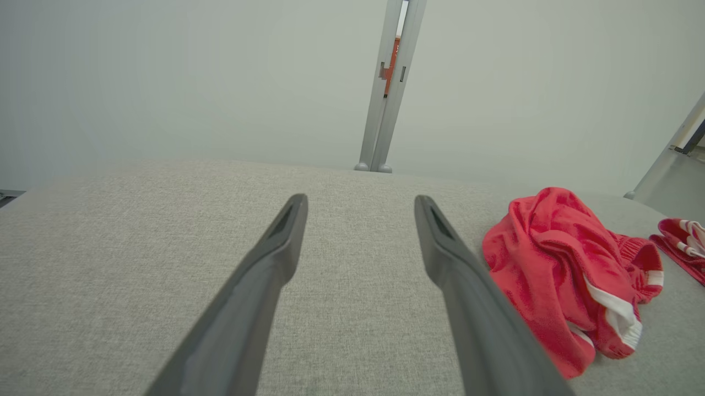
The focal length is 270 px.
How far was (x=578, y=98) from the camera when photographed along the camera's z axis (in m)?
0.72

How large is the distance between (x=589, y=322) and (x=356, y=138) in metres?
0.60

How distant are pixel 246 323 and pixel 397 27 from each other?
26.16 inches

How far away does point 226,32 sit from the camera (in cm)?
55.3

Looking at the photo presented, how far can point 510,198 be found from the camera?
0.42m

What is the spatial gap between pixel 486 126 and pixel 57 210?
844 mm

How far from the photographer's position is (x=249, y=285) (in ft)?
0.22

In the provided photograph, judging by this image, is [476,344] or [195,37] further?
[195,37]

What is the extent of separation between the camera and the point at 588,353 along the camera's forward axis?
18.2 cm

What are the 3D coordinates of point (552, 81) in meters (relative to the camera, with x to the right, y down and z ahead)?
(0.524, -0.280, 0.684)

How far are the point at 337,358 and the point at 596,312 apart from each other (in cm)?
19.0

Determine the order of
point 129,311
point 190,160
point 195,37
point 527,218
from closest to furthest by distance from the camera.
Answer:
1. point 129,311
2. point 527,218
3. point 190,160
4. point 195,37

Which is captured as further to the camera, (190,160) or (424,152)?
(424,152)

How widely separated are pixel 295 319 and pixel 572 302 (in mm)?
203

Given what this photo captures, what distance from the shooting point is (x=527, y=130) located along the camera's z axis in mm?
752

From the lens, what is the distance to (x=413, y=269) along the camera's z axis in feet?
0.84

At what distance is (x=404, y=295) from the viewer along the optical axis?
23.0 cm

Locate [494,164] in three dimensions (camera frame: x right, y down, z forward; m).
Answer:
(0.428, -0.072, 0.803)

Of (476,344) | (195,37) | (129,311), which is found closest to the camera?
(476,344)

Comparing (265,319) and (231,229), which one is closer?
(265,319)

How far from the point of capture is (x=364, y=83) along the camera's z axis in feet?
2.10

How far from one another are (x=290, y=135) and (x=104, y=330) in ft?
1.85

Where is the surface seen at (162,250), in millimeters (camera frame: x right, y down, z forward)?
(-169, 55, 235)
